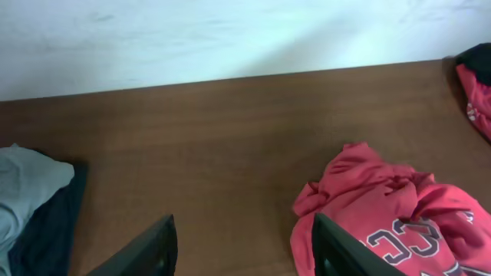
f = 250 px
Figure out whether the navy garment at pixel (40, 253) lies left or right of the hand.
=> left
Figure out whether the pale grey-green garment at pixel (34, 175) lies left or right of the hand.
=> left
Looking down the gripper's axis, how far ahead of the tips is the navy garment at pixel (40, 253)? Measure in m.
=> 0.173 m
Homework: in the wrist camera image, how far above or below the gripper axis is the navy garment at pixel (40, 253)? Measure in m.
=> 0.231 m down
0.2 m forward along the gripper axis — would that still leave it short of the pale grey-green garment at pixel (34, 175)?
=> yes
